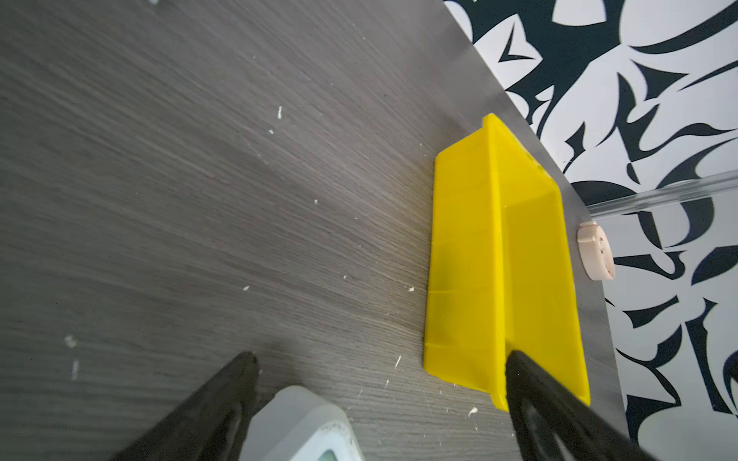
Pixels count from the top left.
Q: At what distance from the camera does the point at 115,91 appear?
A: about 0.135m
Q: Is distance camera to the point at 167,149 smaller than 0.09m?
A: no
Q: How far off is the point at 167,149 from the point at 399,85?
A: about 0.241m
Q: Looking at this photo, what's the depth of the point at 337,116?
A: about 0.229m
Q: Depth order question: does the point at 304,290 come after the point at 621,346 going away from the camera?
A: no
